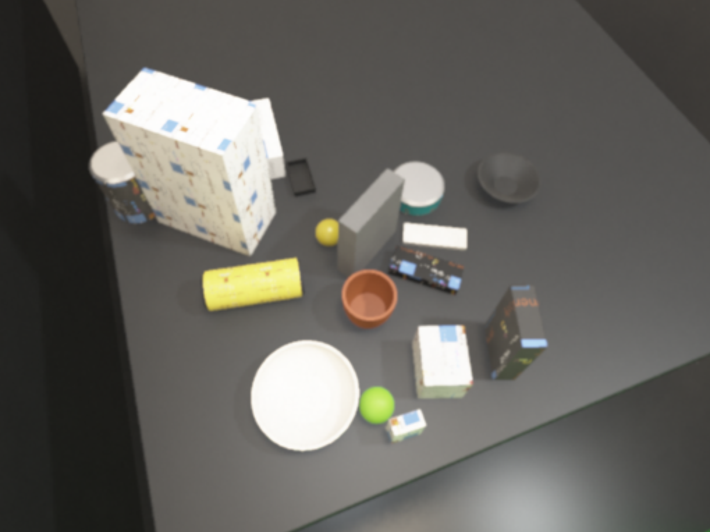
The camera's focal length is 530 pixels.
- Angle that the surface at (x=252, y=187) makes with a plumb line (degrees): 0
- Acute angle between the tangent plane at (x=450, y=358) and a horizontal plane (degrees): 0
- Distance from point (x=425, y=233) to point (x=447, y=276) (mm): 84
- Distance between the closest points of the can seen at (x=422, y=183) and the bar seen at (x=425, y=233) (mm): 18
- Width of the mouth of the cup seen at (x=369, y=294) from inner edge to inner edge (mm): 65
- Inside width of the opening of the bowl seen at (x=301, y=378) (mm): 124
